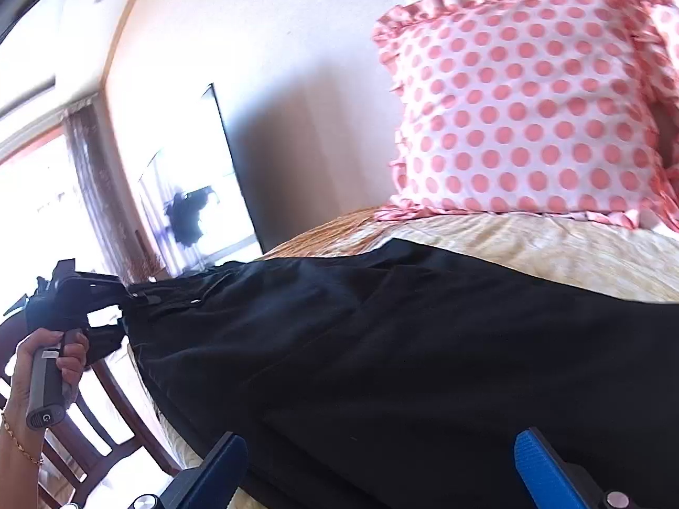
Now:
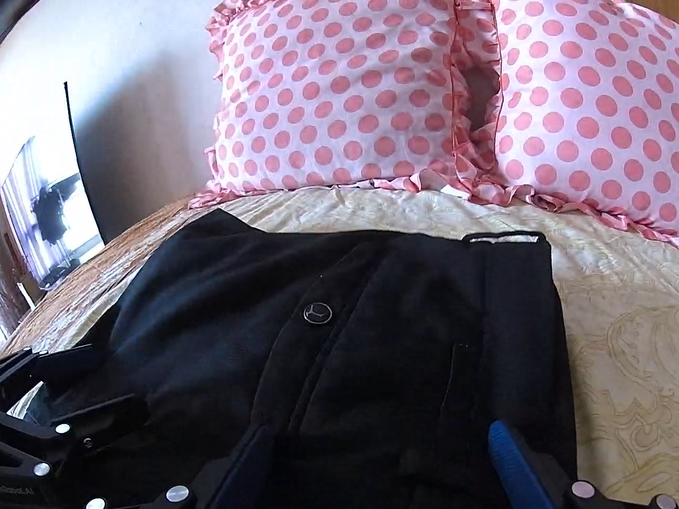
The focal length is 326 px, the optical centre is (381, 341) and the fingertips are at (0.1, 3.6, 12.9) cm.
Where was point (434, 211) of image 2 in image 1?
[661, 252]
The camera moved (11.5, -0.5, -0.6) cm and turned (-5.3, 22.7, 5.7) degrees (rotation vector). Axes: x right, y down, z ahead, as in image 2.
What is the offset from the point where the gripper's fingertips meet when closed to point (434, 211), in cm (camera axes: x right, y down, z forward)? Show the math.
Same point in image 1: (661, 252)
Lens distortion: too large to triangulate
Estimated depth ≈ 32.6 cm
Right of the camera ≈ 5.7 cm
Down from the camera ≈ -13.9 cm
From the fingertips = (right, down, depth) - fingertips = (5.7, -13.9, 32.6) - (0.1, 3.6, 12.9) = (5.6, -17.5, 19.7) cm
Would closing now pinch that exact spot? no
